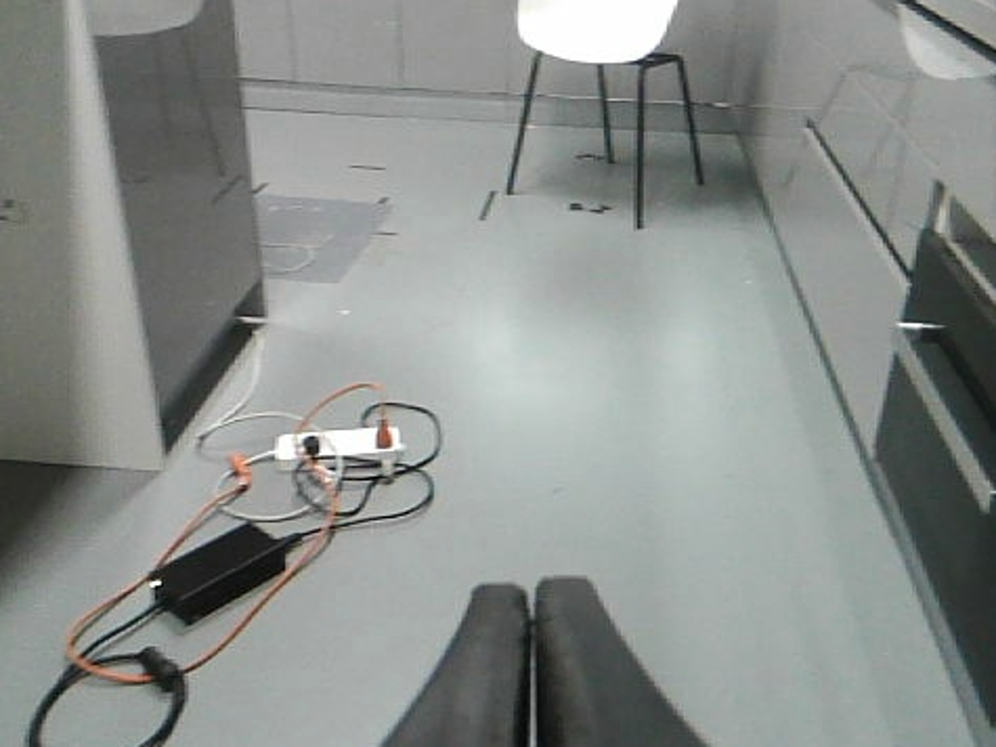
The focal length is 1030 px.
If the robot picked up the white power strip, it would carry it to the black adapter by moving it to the left in the frame.
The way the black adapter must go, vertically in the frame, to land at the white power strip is up.
